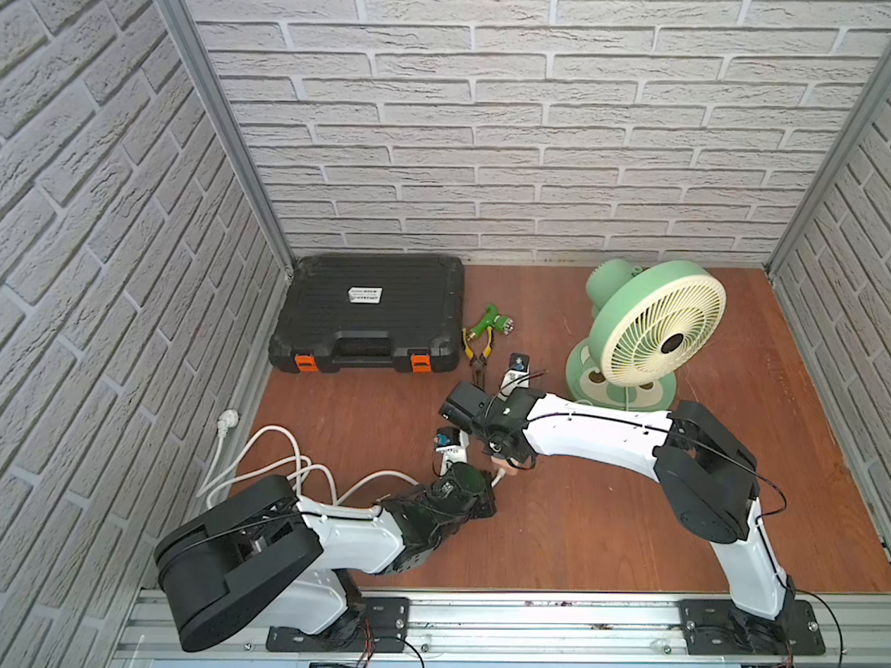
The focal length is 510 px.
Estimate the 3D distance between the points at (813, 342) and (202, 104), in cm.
131.5
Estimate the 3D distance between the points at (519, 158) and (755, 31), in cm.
46.1
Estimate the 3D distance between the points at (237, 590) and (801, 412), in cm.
97.5
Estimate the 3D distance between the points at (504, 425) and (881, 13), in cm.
90.2
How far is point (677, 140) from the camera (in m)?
1.016
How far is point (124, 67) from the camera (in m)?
0.725
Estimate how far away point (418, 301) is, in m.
1.060
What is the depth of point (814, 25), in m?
0.846
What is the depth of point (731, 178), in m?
1.086
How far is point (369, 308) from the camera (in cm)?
106.5
